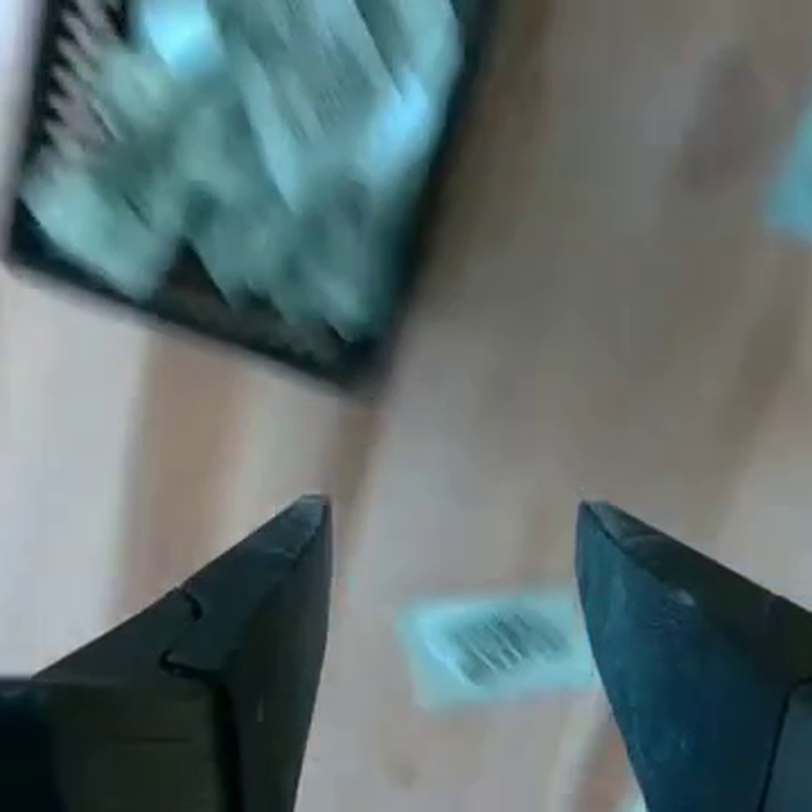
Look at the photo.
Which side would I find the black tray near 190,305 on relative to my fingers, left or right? Left.
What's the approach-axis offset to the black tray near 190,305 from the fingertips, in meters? 0.090 meters.
